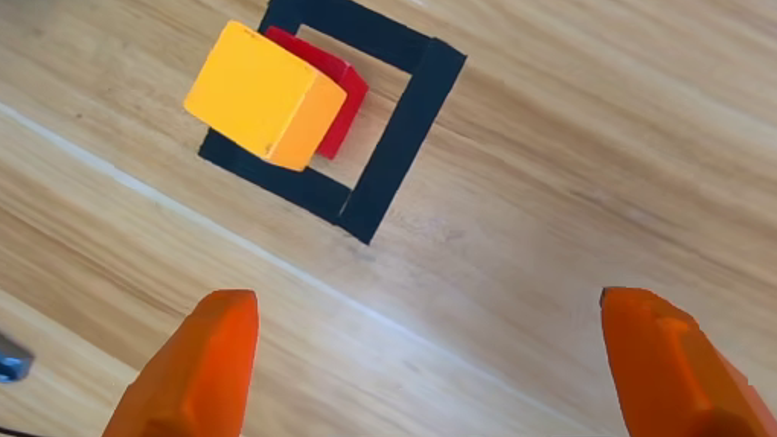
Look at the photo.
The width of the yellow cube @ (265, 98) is 53 millimeters.
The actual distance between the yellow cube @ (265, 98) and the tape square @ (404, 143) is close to 86 millimeters.
